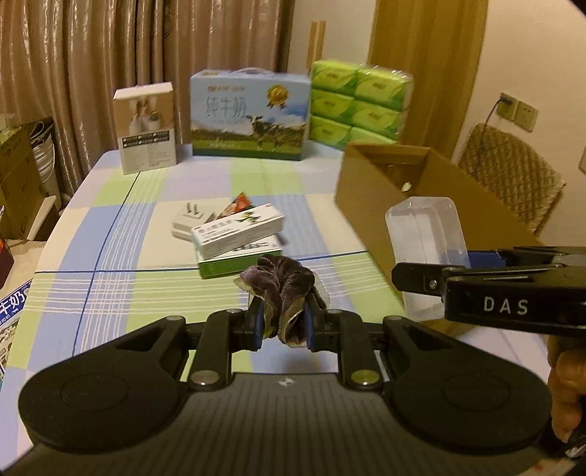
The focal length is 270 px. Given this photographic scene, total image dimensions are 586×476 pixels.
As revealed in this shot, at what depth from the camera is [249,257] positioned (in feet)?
1.189

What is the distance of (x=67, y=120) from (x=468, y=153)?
189.6 cm

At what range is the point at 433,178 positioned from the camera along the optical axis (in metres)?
0.511

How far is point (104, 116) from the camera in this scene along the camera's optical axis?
1178mm

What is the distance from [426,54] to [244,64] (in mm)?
978

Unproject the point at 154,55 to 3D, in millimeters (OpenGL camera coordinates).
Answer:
(-664, 897, -1049)

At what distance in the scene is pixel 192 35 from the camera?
1069mm

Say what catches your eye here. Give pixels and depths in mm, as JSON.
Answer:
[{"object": "cardboard box", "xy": [370, 194], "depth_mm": 401}, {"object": "checked tablecloth", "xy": [128, 227], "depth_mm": 414}, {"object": "wicker chair", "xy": [512, 172], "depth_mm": 643}, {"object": "milk carton case", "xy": [249, 114], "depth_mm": 576}, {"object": "dark purple velvet scrunchie", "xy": [284, 289], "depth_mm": 132}, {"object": "white box", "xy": [146, 128], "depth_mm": 500}]

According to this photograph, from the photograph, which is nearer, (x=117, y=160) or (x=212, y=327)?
(x=212, y=327)

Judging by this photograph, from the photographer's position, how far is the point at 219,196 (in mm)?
509

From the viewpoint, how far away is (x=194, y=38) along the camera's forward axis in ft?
3.552

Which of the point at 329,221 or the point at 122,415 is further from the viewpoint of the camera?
the point at 329,221

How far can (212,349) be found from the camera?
0.074 metres

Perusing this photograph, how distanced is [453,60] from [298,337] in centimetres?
103.4

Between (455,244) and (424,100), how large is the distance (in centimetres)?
81.4

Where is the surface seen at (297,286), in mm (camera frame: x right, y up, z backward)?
(6, -26, -131)

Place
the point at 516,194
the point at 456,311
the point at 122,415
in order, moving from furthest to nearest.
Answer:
the point at 516,194 → the point at 456,311 → the point at 122,415

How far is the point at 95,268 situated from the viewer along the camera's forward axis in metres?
0.336
